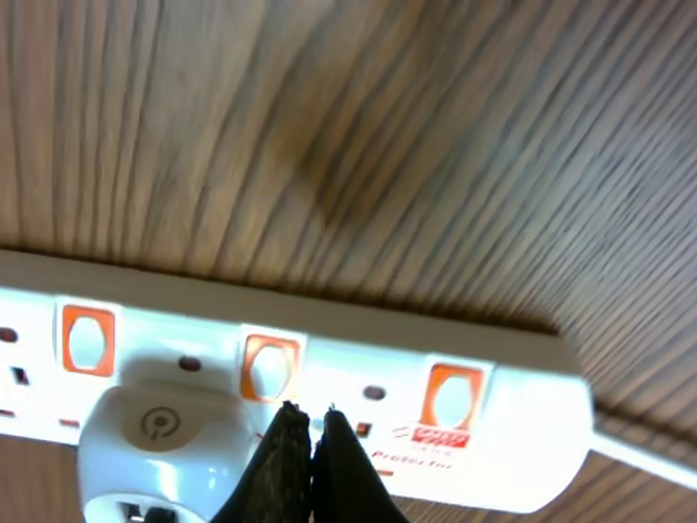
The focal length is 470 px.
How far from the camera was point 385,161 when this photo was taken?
0.12m

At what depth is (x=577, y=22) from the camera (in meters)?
0.10

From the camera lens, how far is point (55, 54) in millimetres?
112

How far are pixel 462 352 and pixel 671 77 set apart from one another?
8.5 centimetres

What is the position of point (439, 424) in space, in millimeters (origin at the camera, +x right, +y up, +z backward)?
(27, -49, -143)

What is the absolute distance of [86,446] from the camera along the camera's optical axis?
11.7 centimetres

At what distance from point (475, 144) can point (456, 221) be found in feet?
0.07

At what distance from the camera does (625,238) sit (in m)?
0.14

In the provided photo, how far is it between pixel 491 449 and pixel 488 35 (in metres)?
0.12

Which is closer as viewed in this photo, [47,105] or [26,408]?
[47,105]

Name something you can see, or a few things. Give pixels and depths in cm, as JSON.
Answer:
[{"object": "strip", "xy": [498, 407], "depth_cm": 14.1}, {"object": "white plug", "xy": [159, 435], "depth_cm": 11.6}]

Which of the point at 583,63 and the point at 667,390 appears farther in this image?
the point at 667,390

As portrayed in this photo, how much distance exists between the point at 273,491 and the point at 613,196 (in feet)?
0.38

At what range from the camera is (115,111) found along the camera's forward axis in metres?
0.12

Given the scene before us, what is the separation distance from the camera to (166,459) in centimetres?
11.1

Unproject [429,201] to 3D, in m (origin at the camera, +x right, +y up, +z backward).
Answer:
(0.022, 0.016, -0.131)

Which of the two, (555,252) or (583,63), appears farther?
(555,252)

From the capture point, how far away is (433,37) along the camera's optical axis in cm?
10.7
